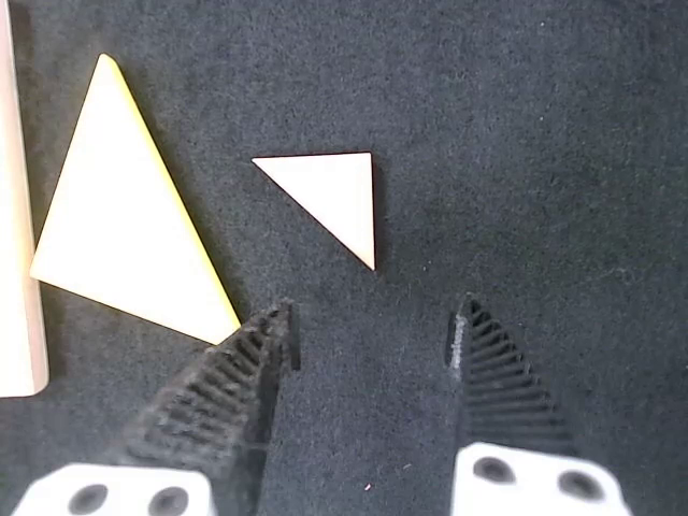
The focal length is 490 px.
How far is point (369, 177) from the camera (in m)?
0.151
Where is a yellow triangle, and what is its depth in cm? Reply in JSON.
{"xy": [120, 244], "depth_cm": 15.3}
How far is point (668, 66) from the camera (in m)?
0.151
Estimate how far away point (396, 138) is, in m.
0.152
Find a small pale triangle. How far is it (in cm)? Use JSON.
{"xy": [330, 185], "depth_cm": 15.0}
